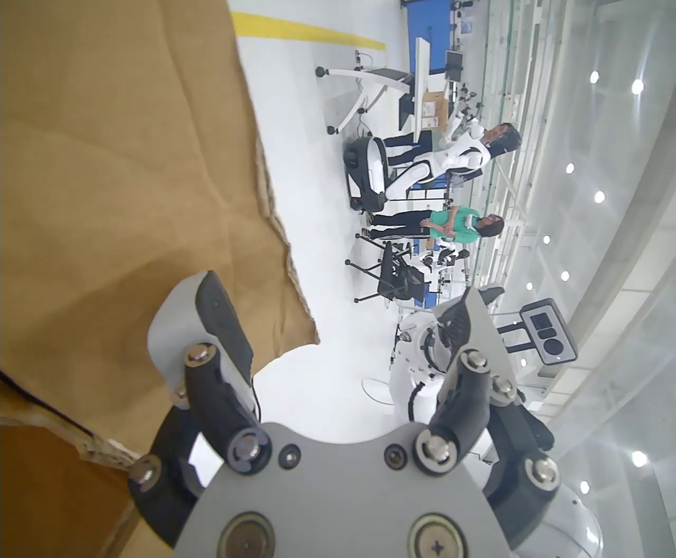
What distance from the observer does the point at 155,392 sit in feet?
0.38

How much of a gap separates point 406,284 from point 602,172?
4.69 meters

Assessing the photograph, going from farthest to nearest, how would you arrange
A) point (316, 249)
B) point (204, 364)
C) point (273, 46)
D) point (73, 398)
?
point (316, 249), point (273, 46), point (73, 398), point (204, 364)

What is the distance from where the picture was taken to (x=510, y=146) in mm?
2119

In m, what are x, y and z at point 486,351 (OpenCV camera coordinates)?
(0.051, 0.026, 0.090)

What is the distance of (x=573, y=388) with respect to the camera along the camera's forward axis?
5.45 meters

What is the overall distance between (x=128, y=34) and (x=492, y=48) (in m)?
6.86

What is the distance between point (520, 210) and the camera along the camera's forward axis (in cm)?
604.7

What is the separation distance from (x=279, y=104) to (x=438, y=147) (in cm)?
147.2

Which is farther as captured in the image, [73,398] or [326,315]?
[326,315]

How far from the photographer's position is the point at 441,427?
6.6 centimetres

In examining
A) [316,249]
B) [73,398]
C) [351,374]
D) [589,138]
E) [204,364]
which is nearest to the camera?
[204,364]

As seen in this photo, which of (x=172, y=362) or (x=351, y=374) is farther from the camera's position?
(x=351, y=374)

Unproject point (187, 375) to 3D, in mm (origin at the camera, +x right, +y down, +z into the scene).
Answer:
(-44, 27, 69)

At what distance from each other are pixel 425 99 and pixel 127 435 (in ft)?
8.51

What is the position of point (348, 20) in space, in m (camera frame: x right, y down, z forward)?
(0.040, -2.509, 2.293)

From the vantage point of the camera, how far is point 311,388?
2.15 metres

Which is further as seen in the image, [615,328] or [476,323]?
[615,328]

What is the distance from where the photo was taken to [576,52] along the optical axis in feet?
13.23

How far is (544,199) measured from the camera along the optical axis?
5779mm

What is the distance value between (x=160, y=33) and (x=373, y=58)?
389.3 centimetres

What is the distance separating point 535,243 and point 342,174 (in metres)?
6.18

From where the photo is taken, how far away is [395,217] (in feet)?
10.66
